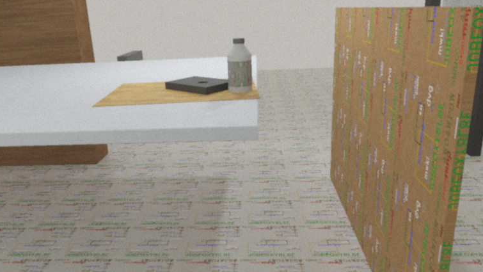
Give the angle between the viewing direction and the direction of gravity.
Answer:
about 73°
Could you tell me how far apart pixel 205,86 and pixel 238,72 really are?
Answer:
about 9.5 centimeters
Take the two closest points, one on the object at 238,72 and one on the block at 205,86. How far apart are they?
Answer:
about 0.6 centimeters
